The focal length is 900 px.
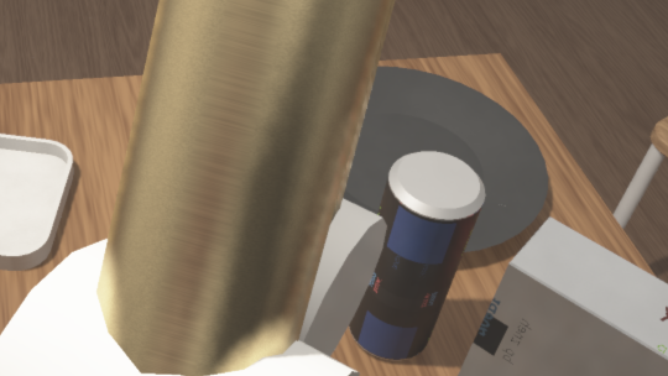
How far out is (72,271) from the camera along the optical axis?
0.247 m

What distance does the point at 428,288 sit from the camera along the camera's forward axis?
515mm

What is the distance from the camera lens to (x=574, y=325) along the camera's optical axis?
380 millimetres

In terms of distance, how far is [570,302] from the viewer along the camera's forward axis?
1.229ft

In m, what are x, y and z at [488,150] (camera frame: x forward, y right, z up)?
(0.721, 0.120, 0.029)

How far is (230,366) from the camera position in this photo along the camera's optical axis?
231 mm

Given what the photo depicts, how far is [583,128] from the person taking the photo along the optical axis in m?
2.272

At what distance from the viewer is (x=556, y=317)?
0.383 meters

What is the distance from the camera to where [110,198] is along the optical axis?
627 millimetres

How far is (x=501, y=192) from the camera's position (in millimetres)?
684

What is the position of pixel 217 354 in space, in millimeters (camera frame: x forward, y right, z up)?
(229, -30, -43)
